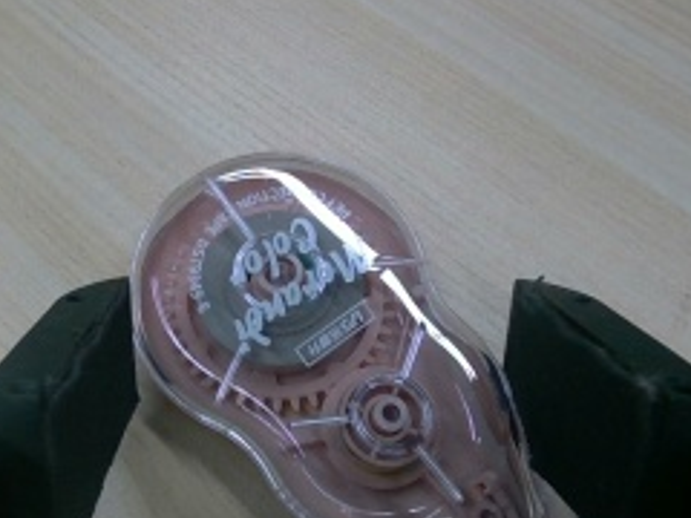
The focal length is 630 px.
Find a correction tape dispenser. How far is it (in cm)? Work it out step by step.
Position in the image: (303, 343)
Edges: (280, 496), (449, 315)
Apparent size = sqrt((449 - 280)^2 + (496 - 315)^2) = 248 px
Actual size: about 3.9 cm
Distance from the camera = focal length * actual size / apparent size = 630 * 3.9 / 248 = 9.9 cm
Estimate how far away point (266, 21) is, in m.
0.147
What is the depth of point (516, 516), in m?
0.082
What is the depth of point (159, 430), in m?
0.110
